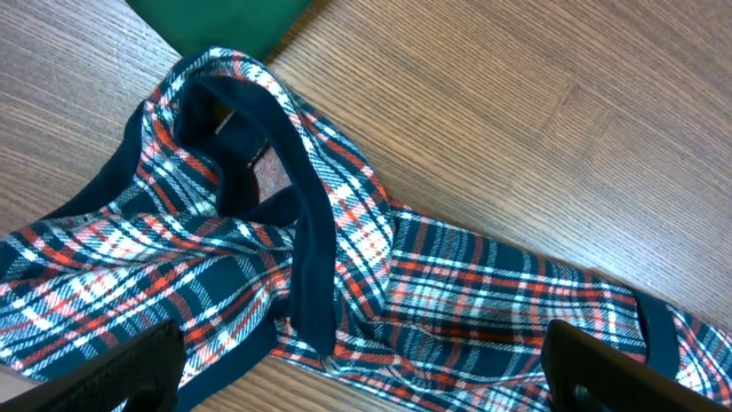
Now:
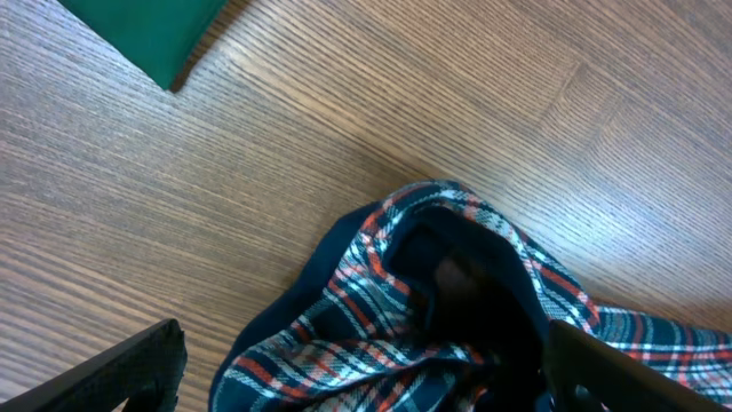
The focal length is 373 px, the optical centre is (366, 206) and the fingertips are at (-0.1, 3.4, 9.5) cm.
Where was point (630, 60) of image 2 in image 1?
[617, 82]
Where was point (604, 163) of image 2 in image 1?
[600, 170]
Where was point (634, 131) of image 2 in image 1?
[625, 142]
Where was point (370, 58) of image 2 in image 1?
[395, 79]
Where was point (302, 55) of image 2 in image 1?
[341, 76]
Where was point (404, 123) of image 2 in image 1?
[423, 133]
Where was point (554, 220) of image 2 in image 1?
[556, 221]
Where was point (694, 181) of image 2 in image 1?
[684, 189]
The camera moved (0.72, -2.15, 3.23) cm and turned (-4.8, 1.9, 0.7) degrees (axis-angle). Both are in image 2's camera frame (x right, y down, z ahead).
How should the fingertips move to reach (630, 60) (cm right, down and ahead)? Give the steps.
Same point in image 1: (617, 82)
Lens distortion: small
Corrected for the turn = (617, 82) rotated by (4.8, -1.9, -0.7) degrees = (605, 46)
Parallax in x = 605 - 630 = -25 px
Pixels from centre = 605 - 366 = 239 px
Depth = (focal length · move right - pixels from centre · move ahead) / parallax = (373 · 0.72 - 239 · 3.23) / (-25) = (268.56 - 771.97) / (-25) = -503.41 / (-25) = 20.1 cm
Right of the camera ≈ 14.5 cm
Down from the camera ≈ -8.0 cm
Offset = (right, down, depth) - fingertips = (14.5, -8.0, 20.1) - (-0.1, 3.4, 9.5) = (14.6, -11.4, 10.6) cm
Would the fingertips close on that exact spot? no
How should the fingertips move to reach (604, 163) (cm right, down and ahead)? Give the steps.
Same point in image 1: (600, 170)
Lens distortion: small
Corrected for the turn = (600, 170) rotated by (4.8, -1.9, -0.7) degrees = (585, 136)
Parallax in y = 136 - 163 = -27 px
Pixels from centre = 136 - 206 = -70 px
Depth = (focal length · move down - pixels from centre · move ahead) / parallax = (373 · (-2.15) - (-70) · 3.23) / (-27) = (-801.95 - (-226.1)) / (-27) = -575.85 / (-27) = 21.3 cm
Right of the camera ≈ 13.8 cm
Down from the camera ≈ -2.5 cm
Offset = (right, down, depth) - fingertips = (13.8, -2.5, 21.3) - (-0.1, 3.4, 9.5) = (13.9, -5.9, 11.8) cm
Would the fingertips close on that exact spot? no
